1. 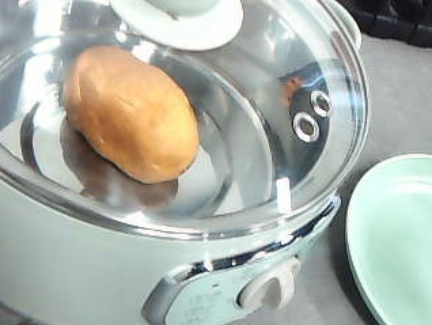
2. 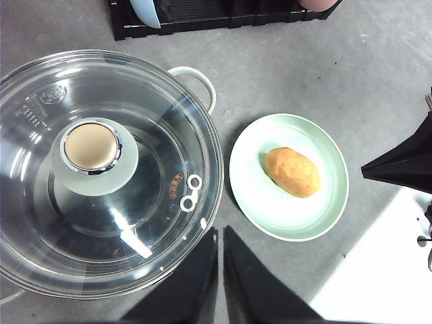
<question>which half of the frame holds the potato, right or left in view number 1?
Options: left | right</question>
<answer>left</answer>
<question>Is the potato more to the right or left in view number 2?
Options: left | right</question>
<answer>right</answer>
